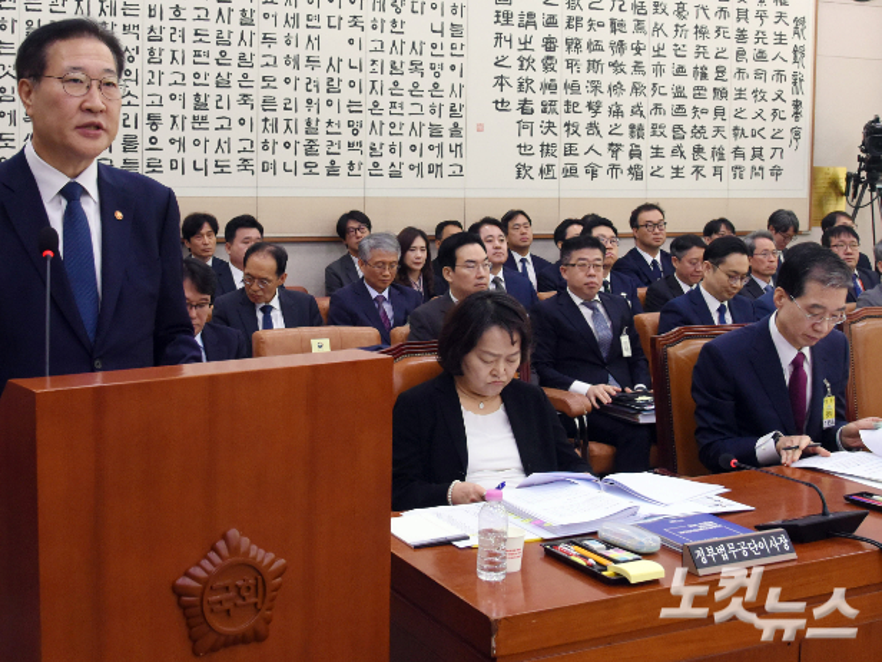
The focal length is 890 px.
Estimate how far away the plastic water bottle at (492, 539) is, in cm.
135.9
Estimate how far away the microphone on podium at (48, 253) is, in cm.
114.8
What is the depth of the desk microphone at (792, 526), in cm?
155.8
